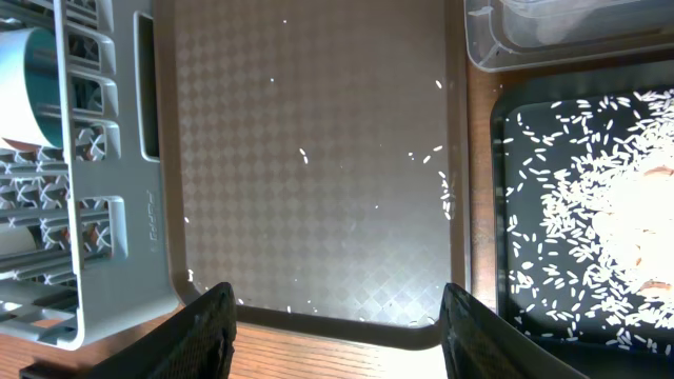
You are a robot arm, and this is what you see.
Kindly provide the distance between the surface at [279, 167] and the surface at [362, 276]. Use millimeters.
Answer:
122
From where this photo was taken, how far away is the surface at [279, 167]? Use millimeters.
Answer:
315
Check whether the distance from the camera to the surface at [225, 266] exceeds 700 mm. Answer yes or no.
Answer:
No.
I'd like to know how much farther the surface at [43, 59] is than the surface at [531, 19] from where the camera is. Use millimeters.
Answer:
77
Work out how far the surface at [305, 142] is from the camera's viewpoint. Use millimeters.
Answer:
303
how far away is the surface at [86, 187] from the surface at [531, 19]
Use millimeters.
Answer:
369
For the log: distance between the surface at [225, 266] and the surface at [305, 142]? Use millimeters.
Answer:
153
